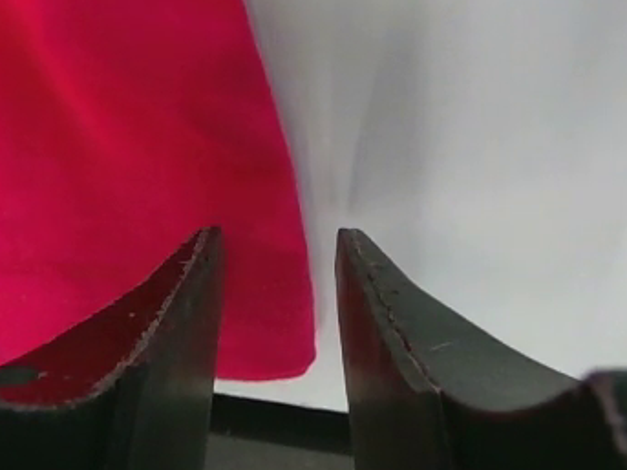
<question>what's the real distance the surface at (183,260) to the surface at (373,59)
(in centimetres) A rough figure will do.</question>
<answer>about 6 centimetres</answer>
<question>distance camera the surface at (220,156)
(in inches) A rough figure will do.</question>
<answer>about 6 inches</answer>
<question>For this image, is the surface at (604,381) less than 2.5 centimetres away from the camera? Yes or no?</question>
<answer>no</answer>
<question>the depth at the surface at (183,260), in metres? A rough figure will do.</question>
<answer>about 0.12 metres</answer>
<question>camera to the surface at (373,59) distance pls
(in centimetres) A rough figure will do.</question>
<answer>about 15 centimetres</answer>
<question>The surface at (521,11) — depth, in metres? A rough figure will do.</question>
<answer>about 0.14 metres</answer>
